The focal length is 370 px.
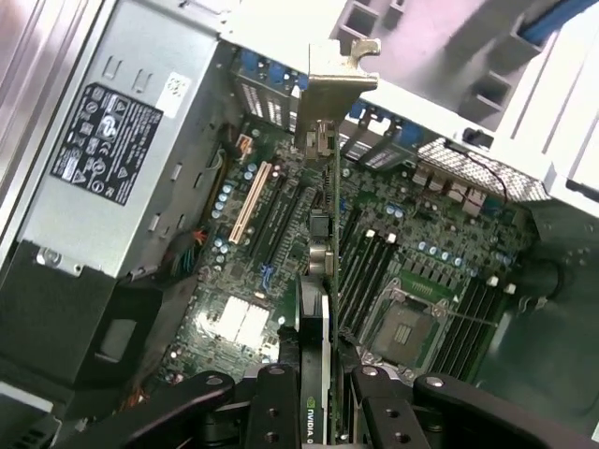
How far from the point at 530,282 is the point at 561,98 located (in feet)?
0.69

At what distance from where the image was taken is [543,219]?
0.32 meters

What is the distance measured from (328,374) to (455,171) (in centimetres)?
26.1

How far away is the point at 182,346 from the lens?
37.6cm

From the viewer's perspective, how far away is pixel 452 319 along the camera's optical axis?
1.255ft

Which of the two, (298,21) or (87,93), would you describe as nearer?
(87,93)

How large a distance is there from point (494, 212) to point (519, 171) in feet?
0.53

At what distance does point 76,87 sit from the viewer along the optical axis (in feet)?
0.73

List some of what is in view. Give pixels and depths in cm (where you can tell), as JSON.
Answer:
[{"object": "gpu", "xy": [336, 104]}, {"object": "motherboard", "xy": [421, 253], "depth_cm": 38.0}]

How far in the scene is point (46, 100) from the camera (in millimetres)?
386

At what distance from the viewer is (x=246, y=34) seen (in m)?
0.22

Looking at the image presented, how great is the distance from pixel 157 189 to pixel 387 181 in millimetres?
232

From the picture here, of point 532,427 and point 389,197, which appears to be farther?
point 389,197

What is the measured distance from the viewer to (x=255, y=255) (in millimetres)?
373

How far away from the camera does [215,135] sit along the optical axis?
12.20 inches

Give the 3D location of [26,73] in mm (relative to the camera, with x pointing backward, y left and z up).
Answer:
(-385, 287, 164)

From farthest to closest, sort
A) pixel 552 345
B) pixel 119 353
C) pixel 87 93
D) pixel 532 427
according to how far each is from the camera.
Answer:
pixel 552 345
pixel 119 353
pixel 87 93
pixel 532 427

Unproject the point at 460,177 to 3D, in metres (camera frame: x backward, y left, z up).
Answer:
(-0.343, -0.152, 0.048)
